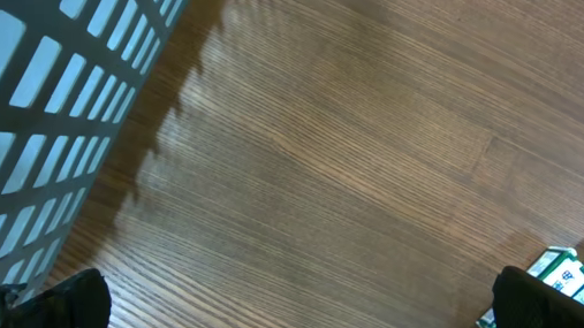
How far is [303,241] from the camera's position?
0.31m

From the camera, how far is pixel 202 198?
0.990ft

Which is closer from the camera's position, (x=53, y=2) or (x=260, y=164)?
(x=53, y=2)

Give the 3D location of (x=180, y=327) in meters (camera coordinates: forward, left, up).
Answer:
(0.301, 0.089, -0.130)

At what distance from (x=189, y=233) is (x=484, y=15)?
0.31m

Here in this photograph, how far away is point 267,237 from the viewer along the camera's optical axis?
1.001 ft

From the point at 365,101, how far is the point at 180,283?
211 millimetres

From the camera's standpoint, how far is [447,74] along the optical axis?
12.39 inches

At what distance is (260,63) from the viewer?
0.30 m

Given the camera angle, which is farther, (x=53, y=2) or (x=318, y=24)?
(x=318, y=24)

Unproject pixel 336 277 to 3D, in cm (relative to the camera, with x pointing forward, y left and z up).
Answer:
(30.9, -3.7, -9.4)

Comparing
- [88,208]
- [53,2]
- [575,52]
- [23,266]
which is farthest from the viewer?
[575,52]

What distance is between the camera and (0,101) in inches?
4.92

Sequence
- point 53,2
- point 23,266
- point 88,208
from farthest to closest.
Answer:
1. point 88,208
2. point 23,266
3. point 53,2

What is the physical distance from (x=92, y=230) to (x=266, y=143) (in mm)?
152

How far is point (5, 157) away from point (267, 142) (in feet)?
0.61

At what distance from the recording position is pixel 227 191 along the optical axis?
0.30 metres

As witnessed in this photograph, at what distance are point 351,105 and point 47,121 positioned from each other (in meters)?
0.22

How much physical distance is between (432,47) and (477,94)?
57 millimetres

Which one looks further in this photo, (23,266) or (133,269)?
(133,269)

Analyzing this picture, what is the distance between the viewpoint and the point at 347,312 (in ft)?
1.01

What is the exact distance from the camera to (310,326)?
1.008 feet

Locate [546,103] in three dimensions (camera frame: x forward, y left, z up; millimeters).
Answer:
(320, -225, 54)
